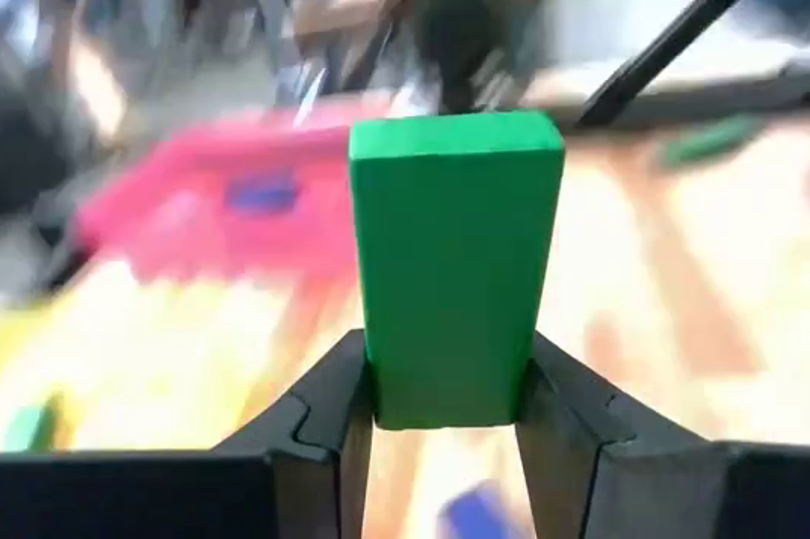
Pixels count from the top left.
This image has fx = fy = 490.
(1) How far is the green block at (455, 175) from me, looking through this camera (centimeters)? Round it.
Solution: 7 cm
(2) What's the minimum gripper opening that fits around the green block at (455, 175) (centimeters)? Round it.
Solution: 3 cm
